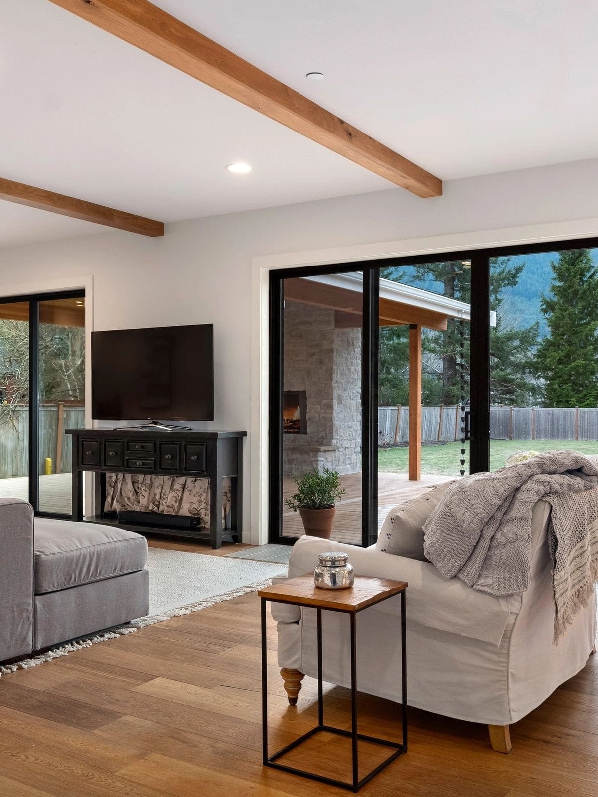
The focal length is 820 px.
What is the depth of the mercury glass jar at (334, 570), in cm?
249.2
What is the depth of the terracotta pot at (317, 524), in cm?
591.8
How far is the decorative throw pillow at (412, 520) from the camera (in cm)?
275.0
